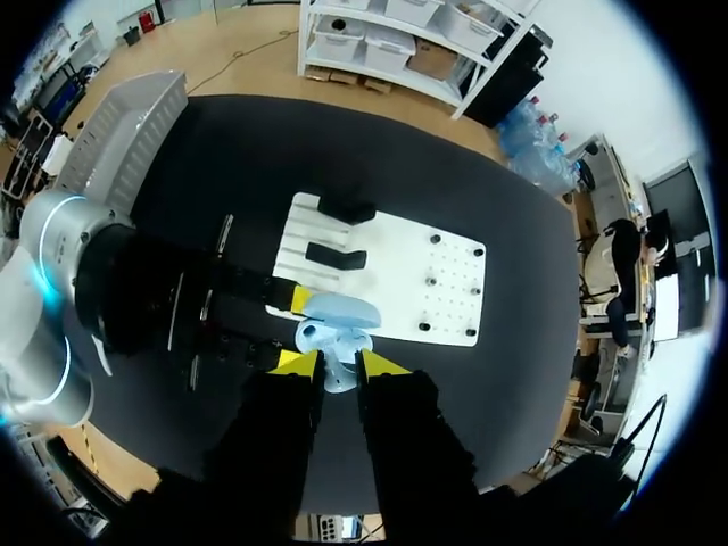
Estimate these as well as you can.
Does the surface at (155, 198) lie beyond 20 centimetres of the camera? Return a boolean.
=> true
Depth estimate for the surface at (245, 148), please. [cm] Tell me briefly.
=> 30.5 centimetres.
Calculate the distance from the surface at (245, 148) to the surface at (433, 290). [cm] Tell me briefly.
=> The distance is about 34.1 centimetres.
What is the distance between the camera and the surface at (554, 238) in cm? Tell me briefly.
=> I'd say 39.1 centimetres.
Estimate the distance between the camera and the surface at (217, 147). [cm] Tell me briefly.
=> 29.8 centimetres.
Guess how far the surface at (433, 290) is from the lens. [cm] Tell me briefly.
=> About 30.9 centimetres.
